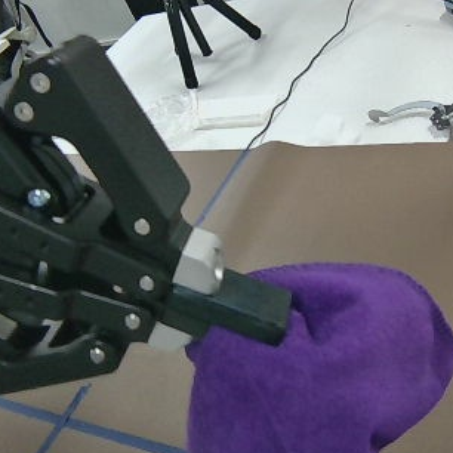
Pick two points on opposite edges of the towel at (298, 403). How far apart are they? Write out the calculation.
Real span ≈ 8.1 cm
Opposite edges: (191, 403), (435, 403)
Apparent span = 435 - 191 = 244 px
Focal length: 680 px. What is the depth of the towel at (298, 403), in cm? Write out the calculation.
Distance = focal length * real span / apparent span = 680 * 8.1 / 244 = 22.6 cm
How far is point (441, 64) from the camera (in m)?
1.080
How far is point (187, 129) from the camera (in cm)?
121.7
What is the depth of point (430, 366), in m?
0.231
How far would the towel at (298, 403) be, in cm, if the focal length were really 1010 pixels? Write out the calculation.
Distance = focal length * real span / apparent span = 1010 * 8.1 / 244 = 33.5 cm
